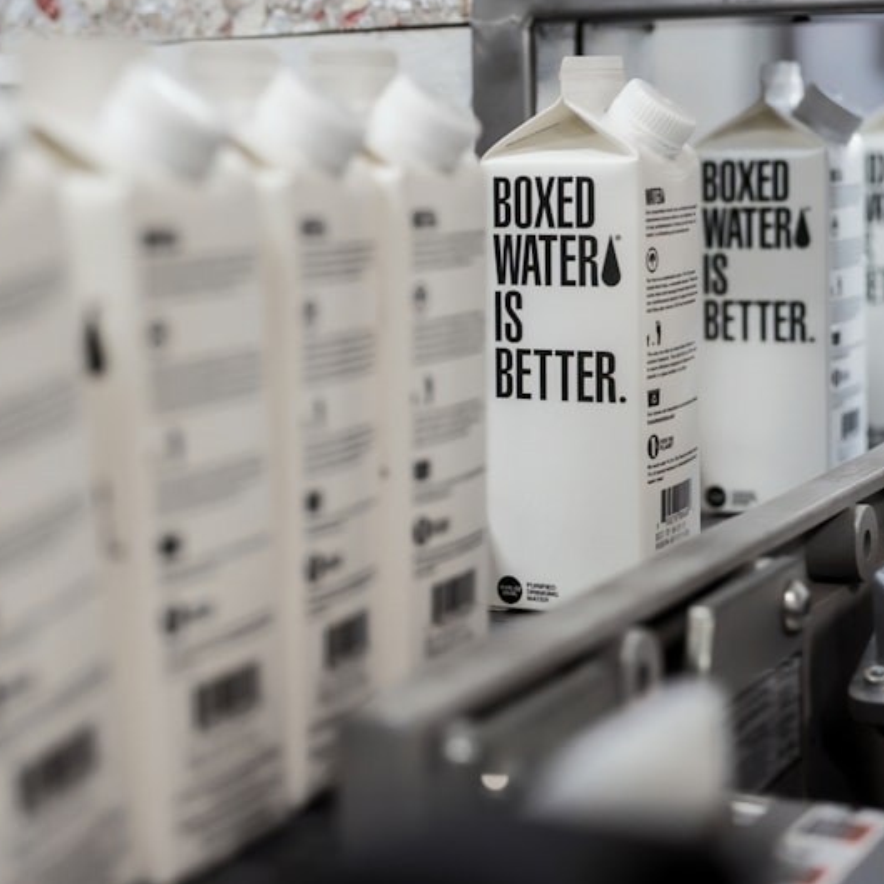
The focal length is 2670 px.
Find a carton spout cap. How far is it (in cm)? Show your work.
Location: (159, 125)
Endpoints: (105, 100), (215, 154)
Size in pixels = √((215 - 105)² + (154 - 100)²) = 123 px
Real size ≈ 3.5 cm
Depth = focal length × real size / size in pixels = 2670 × 3.5 / 123 = 76.0 cm
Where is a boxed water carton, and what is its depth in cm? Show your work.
Location: (179, 459)
Endpoints: (145, 65), (212, 859)
Size in pixels = √((212 - 145)² + (859 - 65)²) = 797 px
Real size ≈ 23.1 cm
Depth = focal length × real size / size in pixels = 2670 × 23.1 / 797 = 77.4 cm
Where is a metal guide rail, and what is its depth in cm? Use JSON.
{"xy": [689, 624], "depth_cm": 87.5}
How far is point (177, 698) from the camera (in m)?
0.772
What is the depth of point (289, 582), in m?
0.815
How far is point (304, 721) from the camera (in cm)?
82.1
